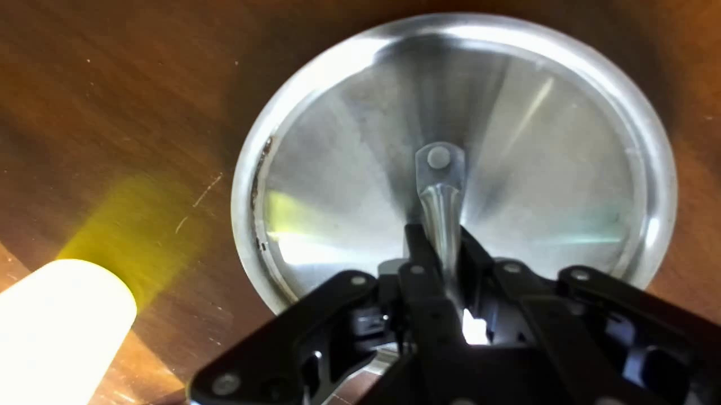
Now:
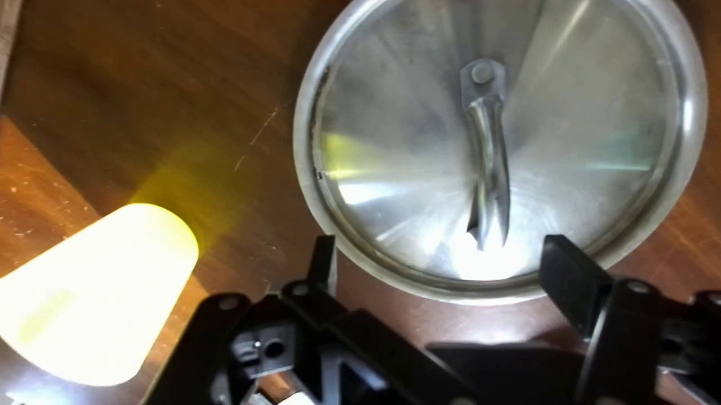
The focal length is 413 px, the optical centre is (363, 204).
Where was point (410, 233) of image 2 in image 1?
hidden
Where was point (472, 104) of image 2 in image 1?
[427, 189]
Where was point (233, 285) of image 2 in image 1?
[176, 342]
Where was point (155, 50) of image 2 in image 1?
[85, 105]
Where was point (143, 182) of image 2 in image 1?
[74, 236]
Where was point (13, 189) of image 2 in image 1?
out of view
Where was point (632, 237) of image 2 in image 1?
hidden
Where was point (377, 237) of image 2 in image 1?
hidden
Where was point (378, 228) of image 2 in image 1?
hidden
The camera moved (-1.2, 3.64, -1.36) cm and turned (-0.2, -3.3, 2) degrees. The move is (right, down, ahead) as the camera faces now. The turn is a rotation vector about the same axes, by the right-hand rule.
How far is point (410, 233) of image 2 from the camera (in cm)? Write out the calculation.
Same point in image 1: hidden, so can't triangulate
Depth ≈ 22.9 cm
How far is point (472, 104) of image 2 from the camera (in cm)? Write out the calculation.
Same point in image 1: (427, 189)
Lens distortion: small
With the camera's turn undone = (427, 189) rotated by (0.2, 3.3, -2) degrees = (451, 185)
Parallax in y = 185 - 104 = 81 px
Pixels from centre = 185 - 204 = -19 px
Depth = (focal length × move down - pixels from centre × move ahead) / parallax = (413 × 3.64 - (-19) × (-1.36)) / 81 = (1503.32 - 25.84) / 81 = 1477.48 / 81 = 18.2 cm
